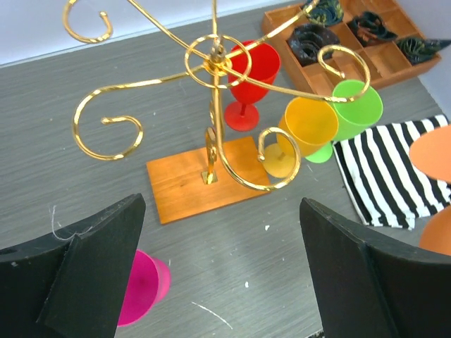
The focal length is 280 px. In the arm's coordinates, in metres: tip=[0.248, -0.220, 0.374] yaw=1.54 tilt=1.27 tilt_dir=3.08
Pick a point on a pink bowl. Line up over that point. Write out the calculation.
Pink bowl: pixel (149, 281)
Spot straight below the gripper: (204, 256)
Offset right in the image ≈ -0.080 m
Offset up in the image ≈ -0.041 m
Image right, in the arm's axes = (cos(yaw), sin(yaw)) = (cos(1.54), sin(1.54)) = (0.031, 1.000)
Image up, in the arm's axes = (-sin(yaw), cos(yaw)) = (-1.000, 0.031)
Move = offset right * image right + offset up * image up = -0.080 * (0.031, 1.000) + (-0.041) * (-1.000, 0.031) = (0.039, -0.081) m
New position = tip + move = (0.248, -0.220) + (0.039, -0.081) = (0.287, -0.301) m
Distance to move = sqrt(0.039^2 + (-0.081)^2) = 0.090 m
Lined up before the move (within 0.02 m)? 0.090 >= 0.02, so no
